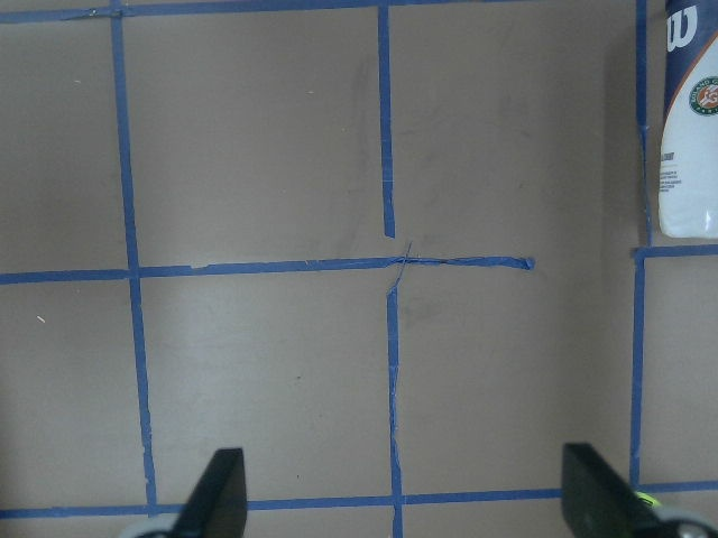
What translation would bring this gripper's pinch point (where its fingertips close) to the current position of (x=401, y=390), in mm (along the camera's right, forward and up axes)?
(28, 352, -60)

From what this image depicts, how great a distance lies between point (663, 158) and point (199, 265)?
1.416 ft

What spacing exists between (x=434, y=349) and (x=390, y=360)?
4.4 centimetres

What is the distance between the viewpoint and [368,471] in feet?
1.715

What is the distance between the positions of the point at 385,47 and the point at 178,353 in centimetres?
34.8

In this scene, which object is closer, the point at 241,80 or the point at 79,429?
the point at 241,80

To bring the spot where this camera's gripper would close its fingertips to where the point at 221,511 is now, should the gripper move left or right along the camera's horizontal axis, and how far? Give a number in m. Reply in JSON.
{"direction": "left", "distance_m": 0.045}

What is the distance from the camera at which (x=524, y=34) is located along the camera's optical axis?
0.474 metres

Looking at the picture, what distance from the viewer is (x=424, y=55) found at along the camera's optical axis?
0.475 metres

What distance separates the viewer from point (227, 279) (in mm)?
498

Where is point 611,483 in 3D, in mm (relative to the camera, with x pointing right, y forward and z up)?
(59, 121, -50)

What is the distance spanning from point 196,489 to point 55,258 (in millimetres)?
452

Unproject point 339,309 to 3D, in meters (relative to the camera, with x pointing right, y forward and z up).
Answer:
(-0.020, 0.503, -0.038)

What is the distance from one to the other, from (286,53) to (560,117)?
10.19 inches

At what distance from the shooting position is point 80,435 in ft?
1.690

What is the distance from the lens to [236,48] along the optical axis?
1.550ft

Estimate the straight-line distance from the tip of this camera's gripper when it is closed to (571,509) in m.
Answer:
0.050

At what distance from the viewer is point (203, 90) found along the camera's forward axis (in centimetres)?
47.7

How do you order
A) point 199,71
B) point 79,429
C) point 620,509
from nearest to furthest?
point 620,509 < point 199,71 < point 79,429

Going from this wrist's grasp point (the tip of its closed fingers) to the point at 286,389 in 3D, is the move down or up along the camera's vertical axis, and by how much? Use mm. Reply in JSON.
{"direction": "down", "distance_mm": 59}

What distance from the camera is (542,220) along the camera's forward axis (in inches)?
19.45

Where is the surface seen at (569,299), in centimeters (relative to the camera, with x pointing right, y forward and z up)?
(20.2, 50.3, -2.8)

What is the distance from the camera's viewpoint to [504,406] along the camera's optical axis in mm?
516

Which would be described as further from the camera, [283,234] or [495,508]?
[495,508]

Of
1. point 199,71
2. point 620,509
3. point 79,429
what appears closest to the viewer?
point 620,509

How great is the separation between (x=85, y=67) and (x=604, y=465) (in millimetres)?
519

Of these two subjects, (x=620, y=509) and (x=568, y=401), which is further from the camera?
(x=568, y=401)
